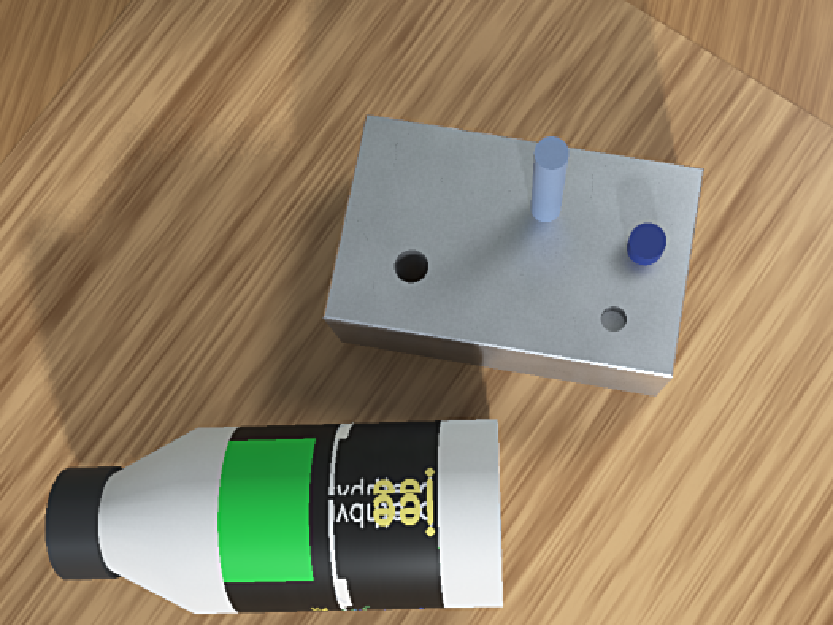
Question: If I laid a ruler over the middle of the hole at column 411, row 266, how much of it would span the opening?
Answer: 1 cm

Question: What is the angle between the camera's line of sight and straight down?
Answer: 14 deg

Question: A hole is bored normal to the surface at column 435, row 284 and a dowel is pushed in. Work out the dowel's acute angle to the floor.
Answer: 90 deg

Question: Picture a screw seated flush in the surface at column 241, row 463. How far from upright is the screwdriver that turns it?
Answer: 31 deg

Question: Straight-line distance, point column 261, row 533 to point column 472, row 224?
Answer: 10 cm

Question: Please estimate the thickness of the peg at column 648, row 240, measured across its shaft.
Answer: 1 cm

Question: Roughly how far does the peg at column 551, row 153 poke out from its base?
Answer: 4 cm

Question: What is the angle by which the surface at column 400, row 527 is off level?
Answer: 10 deg

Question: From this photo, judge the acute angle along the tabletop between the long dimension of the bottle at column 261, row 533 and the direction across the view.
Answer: 1 deg

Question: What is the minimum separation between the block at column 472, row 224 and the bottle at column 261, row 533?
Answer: 2 cm

